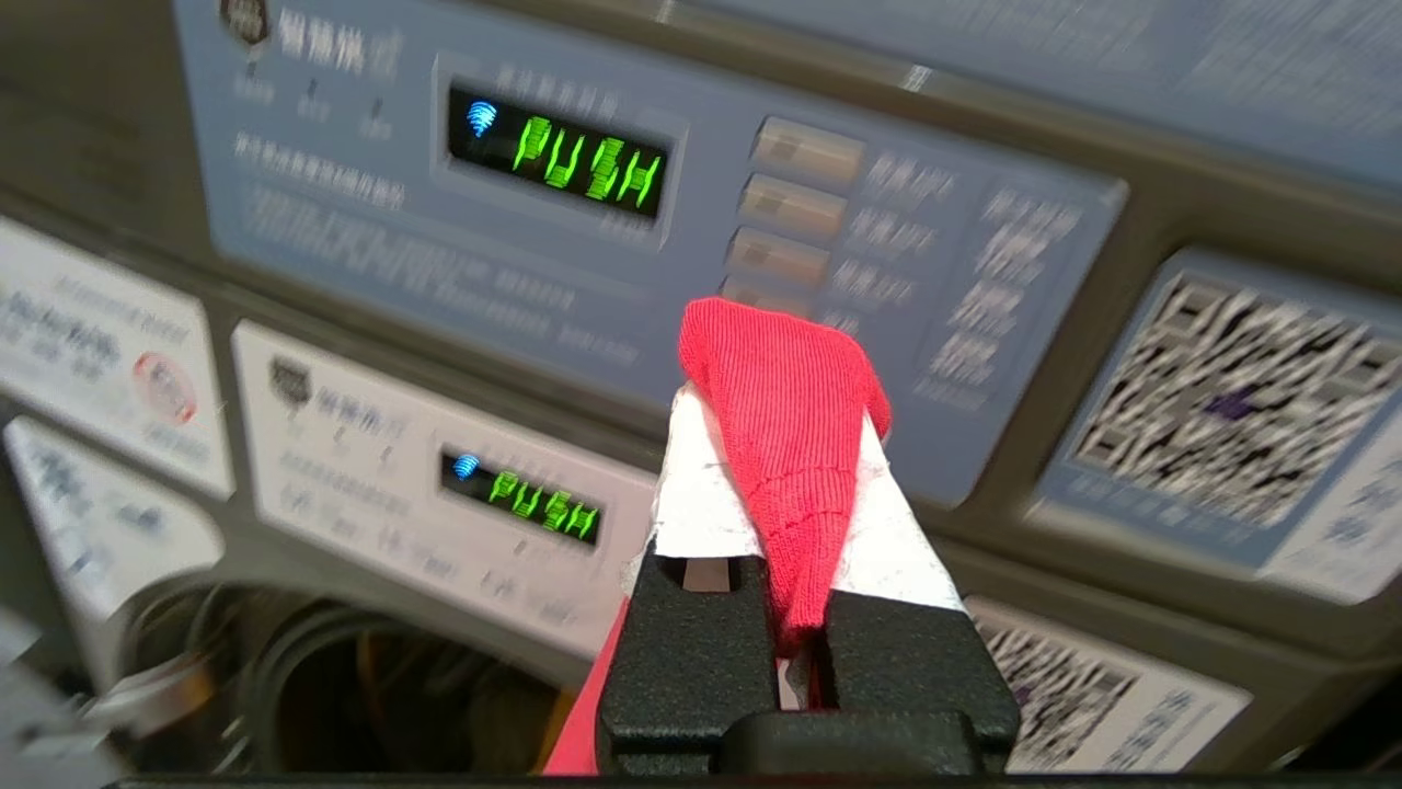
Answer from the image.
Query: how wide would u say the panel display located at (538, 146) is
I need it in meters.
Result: Probably around 0.021 meters.
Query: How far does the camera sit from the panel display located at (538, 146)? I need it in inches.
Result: Estimated at 8.3 inches.
